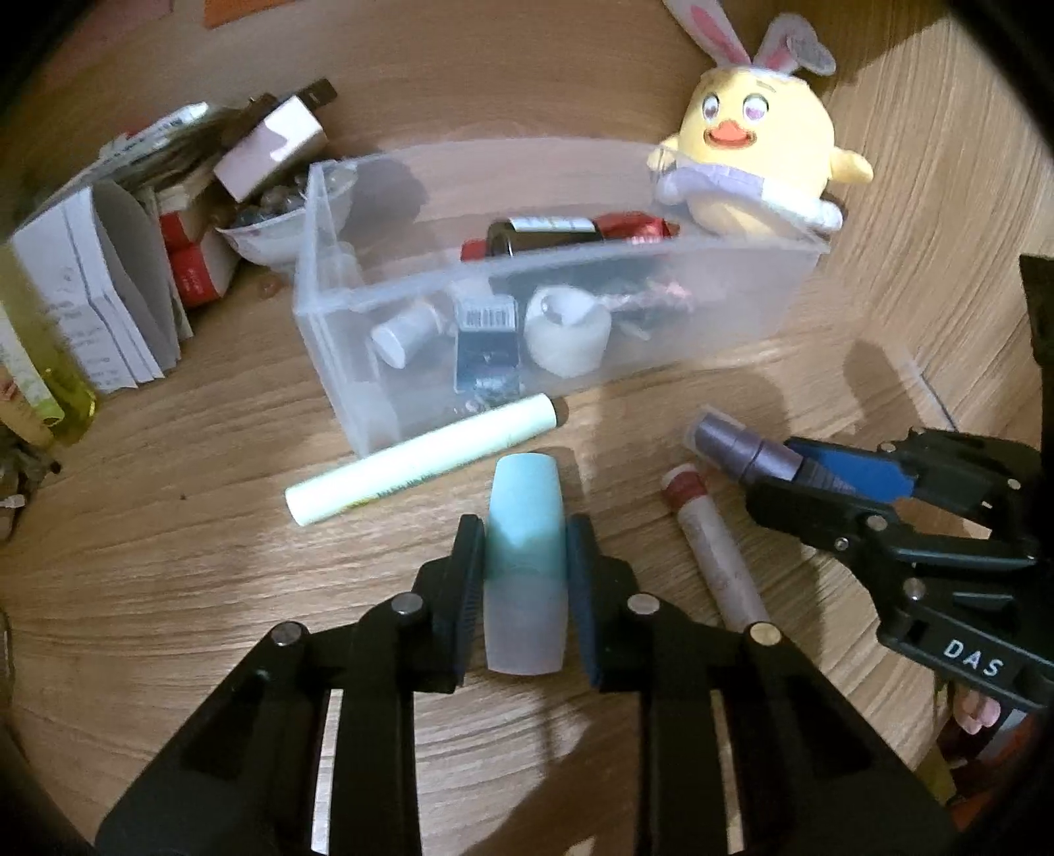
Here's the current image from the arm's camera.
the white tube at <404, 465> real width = 1.6 cm
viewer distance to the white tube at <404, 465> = 14.0 cm
